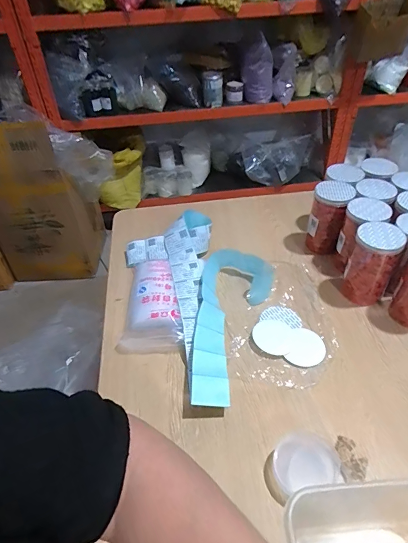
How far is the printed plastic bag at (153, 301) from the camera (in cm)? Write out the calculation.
Opposite edges: (149, 261), (149, 353)
True size ≈ 19.2 cm
Apparent size = 353 − 261 = 92 px
Focal length ≈ 370 px
Depth = focal length × true size ÷ apparent size = 370 × 19.2 ÷ 92 = 77.2 cm
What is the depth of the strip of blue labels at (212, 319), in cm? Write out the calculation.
Opposite edges: (242, 252), (205, 406)
True size ≈ 30.3 cm
Apparent size = √((242 − 205)² + (406 − 252)²) = 158 px
Depth = focal length × true size ÷ apparent size = 370 × 30.3 ÷ 158 = 71.0 cm
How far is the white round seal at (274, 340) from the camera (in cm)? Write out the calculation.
Opposite edges: (251, 337), (291, 337)
True size ≈ 7.6 cm
Apparent size = 291 − 251 = 40 px
Depth = focal length × true size ÷ apparent size = 370 × 7.6 ÷ 40 = 70.3 cm
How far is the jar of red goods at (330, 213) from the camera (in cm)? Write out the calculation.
Opposite edges: (337, 181), (319, 254)
True size ≈ 17.1 cm
Apparent size = √((337 − 319)² + (254 − 181)²) = 75 px
Depth = focal length × true size ÷ apparent size = 370 × 17.1 ÷ 75 = 84.4 cm
